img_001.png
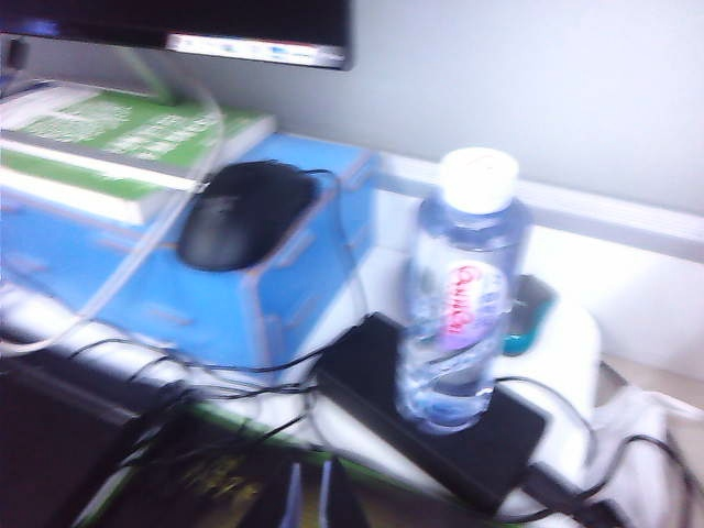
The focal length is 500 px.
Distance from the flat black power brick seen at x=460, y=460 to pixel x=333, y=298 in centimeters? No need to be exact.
Approximately 18 centimetres.
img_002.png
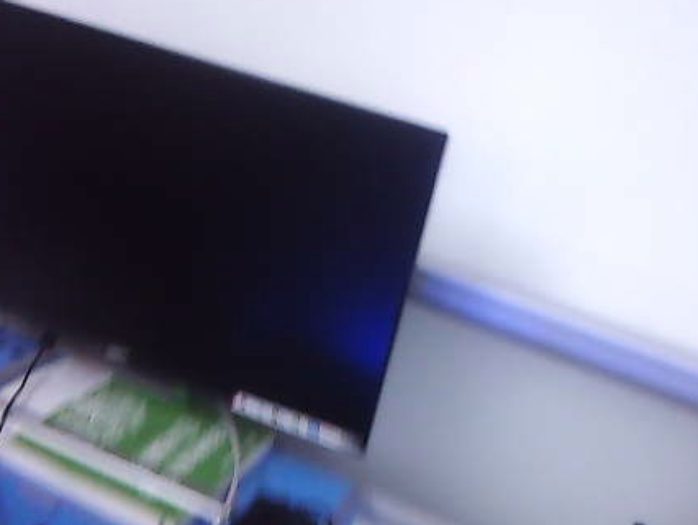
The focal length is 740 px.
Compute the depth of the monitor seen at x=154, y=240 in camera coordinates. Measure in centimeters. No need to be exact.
71 centimetres or so.
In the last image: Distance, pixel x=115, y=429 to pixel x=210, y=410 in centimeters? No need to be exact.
Looks like 10 centimetres.
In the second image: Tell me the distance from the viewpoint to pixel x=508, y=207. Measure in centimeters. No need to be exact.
About 69 centimetres.
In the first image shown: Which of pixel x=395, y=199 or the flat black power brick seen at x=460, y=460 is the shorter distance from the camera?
That's the flat black power brick seen at x=460, y=460.
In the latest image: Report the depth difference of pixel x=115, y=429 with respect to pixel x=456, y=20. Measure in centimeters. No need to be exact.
About 15 centimetres further away.
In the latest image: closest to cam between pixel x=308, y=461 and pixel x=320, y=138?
Pixel x=320, y=138 is the nearer one.
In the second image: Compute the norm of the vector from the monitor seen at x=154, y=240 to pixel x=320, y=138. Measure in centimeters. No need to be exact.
It comes to 20 centimetres.
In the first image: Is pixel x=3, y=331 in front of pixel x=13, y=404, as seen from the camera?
no
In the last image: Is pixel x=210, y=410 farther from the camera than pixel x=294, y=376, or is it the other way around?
Pixel x=210, y=410, I'd say.
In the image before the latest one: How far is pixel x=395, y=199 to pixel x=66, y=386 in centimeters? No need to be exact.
Roughly 32 centimetres in a straight line.
